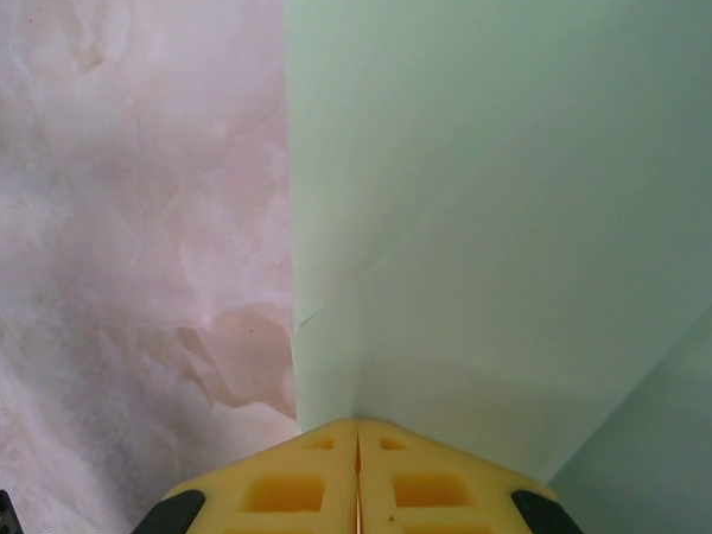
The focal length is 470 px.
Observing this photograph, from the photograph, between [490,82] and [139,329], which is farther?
[139,329]

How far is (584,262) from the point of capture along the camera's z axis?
6.1cm

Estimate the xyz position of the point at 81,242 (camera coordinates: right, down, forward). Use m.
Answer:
(-0.078, -0.007, 0.132)

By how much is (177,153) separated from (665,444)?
10.0 cm

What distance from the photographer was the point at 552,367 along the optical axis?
6.8 cm

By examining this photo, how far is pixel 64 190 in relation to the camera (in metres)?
0.13

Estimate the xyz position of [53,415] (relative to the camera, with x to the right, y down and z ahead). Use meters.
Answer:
(-0.120, 0.059, 0.184)

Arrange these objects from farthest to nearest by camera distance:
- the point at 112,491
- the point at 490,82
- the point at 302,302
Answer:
the point at 112,491 > the point at 302,302 > the point at 490,82

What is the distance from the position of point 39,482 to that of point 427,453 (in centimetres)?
23.1

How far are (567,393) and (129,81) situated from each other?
10.4 centimetres

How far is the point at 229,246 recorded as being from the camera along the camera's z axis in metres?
0.10

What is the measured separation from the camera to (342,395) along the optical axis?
0.09 meters

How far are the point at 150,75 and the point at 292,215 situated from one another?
45 millimetres

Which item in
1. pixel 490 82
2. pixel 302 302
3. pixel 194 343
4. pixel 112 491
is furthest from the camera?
pixel 112 491

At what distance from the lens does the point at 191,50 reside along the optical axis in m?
0.09

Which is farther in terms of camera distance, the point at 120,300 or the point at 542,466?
the point at 120,300

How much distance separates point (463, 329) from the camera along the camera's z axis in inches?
2.91

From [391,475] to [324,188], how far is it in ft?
0.15

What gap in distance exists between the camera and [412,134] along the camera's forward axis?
0.227ft

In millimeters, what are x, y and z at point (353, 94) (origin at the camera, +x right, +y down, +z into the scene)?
(0, -27, 73)

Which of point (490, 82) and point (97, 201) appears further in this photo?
point (97, 201)

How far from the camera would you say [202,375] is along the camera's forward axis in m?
0.12

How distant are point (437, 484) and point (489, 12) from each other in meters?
0.07
